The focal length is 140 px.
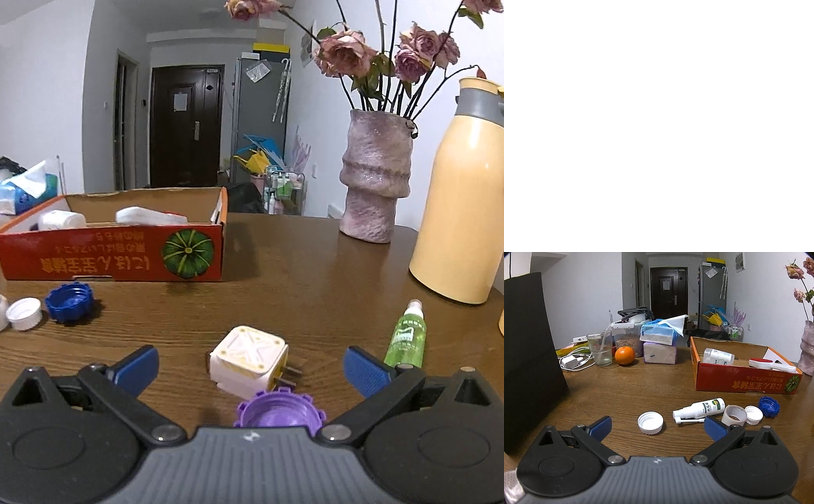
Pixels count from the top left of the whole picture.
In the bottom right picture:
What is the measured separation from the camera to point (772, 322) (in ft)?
3.24

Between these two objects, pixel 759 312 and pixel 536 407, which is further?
pixel 759 312

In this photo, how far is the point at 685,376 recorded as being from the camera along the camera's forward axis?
15.07 inches

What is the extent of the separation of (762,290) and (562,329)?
3700 mm

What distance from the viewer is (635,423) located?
0.24m

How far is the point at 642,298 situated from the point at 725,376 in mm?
3938

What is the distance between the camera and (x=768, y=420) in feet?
0.73

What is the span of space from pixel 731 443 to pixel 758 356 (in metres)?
0.54

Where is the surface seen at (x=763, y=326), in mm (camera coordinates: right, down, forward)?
(1123, -585, 1169)

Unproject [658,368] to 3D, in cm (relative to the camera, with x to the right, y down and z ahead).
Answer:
(0.1, -3.7, 42.3)

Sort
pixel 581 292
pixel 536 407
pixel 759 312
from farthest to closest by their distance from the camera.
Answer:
1. pixel 581 292
2. pixel 759 312
3. pixel 536 407

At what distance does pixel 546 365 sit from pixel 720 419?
384mm

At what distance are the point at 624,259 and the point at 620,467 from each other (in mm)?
3060

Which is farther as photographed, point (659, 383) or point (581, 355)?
point (581, 355)

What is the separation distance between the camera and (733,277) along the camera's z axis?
1763 millimetres

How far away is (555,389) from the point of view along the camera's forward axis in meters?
0.29

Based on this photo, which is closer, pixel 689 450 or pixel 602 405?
pixel 689 450

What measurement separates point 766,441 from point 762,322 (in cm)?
166.6

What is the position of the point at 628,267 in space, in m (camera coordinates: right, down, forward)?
(-0.605, -2.313, 2.227)

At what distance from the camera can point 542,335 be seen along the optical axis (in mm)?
235

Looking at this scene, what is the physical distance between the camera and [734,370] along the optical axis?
27.8 cm

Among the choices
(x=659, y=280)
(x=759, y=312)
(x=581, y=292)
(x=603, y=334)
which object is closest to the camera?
(x=603, y=334)

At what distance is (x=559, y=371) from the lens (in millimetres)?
302
